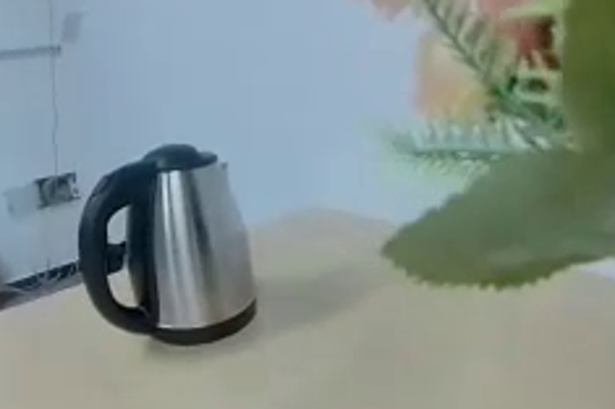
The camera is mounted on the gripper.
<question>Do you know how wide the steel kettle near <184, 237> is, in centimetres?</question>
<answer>18.3 cm</answer>
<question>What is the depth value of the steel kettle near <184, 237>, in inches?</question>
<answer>16.6 in</answer>
